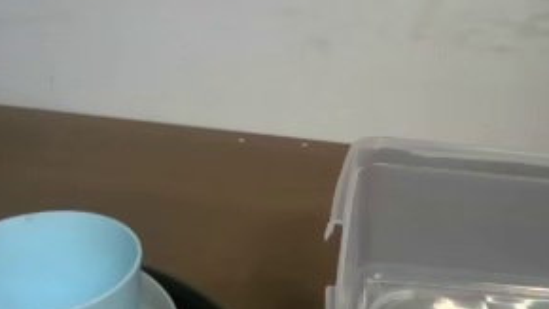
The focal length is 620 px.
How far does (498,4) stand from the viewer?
0.546 meters

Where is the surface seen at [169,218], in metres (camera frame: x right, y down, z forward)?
(-0.077, 0.050, 0.489)

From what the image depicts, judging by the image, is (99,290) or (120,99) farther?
(120,99)

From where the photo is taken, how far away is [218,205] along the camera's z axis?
0.509 m

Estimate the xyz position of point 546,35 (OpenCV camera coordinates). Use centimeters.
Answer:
(25.1, -11.2, 54.6)

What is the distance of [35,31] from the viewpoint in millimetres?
649

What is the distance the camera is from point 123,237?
0.965ft

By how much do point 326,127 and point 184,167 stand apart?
0.149m

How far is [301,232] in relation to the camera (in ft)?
1.550

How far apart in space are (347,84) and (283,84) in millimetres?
63

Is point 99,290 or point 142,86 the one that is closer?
point 99,290

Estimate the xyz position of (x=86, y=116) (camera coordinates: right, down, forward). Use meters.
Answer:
(-0.184, -0.036, 0.673)

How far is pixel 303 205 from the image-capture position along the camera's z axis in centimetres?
51.1

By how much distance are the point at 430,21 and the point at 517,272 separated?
268mm

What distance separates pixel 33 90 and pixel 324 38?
0.298 meters

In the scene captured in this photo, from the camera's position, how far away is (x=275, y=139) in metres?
0.634

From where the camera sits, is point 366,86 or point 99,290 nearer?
point 99,290

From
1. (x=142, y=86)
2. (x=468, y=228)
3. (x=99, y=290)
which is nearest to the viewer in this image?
(x=99, y=290)

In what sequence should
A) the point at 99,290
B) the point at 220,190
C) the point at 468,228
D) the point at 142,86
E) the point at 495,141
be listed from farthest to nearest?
the point at 142,86 → the point at 495,141 → the point at 220,190 → the point at 468,228 → the point at 99,290

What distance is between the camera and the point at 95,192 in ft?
1.724

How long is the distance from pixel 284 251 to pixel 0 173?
0.256 metres

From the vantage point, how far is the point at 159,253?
44.4cm

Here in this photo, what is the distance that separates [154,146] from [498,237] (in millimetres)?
347
